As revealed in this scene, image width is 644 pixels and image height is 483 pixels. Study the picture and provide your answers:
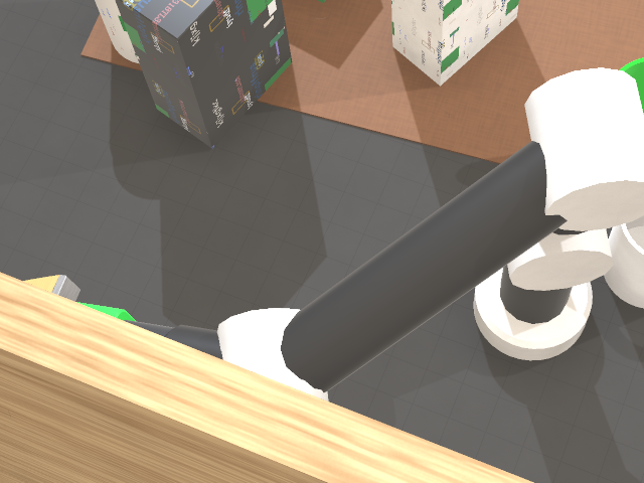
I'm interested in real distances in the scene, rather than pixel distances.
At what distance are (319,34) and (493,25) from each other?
146 mm

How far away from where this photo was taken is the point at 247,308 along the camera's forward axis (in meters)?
0.950

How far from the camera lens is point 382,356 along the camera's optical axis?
0.927m

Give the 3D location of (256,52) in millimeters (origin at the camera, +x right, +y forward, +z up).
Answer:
(-52, 966, 148)

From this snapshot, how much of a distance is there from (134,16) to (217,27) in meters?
0.060

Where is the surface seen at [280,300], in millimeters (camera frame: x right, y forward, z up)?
(-32, 950, -45)

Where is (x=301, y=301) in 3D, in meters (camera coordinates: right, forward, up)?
(-0.016, 0.949, -0.046)

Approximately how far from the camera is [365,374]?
92.2cm

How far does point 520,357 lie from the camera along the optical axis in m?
0.911

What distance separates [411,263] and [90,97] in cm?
43.1

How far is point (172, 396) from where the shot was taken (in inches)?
13.03

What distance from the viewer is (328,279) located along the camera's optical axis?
955 mm

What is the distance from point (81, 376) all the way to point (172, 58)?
0.585 meters

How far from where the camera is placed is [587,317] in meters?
0.895

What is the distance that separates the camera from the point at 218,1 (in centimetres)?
87.0

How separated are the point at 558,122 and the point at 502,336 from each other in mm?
250

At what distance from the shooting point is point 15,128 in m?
1.027
